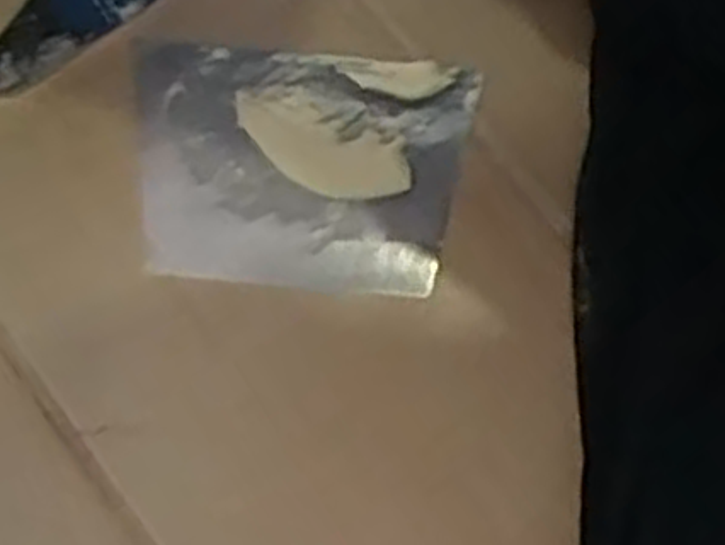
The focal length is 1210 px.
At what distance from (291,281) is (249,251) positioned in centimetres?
2.1

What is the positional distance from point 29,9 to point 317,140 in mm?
135

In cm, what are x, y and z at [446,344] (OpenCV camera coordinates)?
(3.3, 2.8, 48.3)

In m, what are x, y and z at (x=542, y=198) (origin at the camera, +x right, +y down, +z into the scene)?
(0.074, -0.031, 0.498)

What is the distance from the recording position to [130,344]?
473mm

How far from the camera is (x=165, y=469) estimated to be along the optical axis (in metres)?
0.463

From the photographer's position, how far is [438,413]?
0.476 m

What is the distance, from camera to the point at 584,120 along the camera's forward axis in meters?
0.504

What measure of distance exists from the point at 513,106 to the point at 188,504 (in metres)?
0.206

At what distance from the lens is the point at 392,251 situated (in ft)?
1.604

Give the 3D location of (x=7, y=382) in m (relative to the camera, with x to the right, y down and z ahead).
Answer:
(-0.134, 0.041, 0.465)

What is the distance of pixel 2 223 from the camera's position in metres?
0.479

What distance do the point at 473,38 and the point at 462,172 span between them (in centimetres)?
6.0

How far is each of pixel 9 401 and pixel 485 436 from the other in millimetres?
181

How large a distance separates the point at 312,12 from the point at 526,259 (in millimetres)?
138

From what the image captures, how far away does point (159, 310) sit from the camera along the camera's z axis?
18.80 inches

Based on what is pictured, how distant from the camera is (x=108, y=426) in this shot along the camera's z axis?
0.465m

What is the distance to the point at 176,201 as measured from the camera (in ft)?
1.594
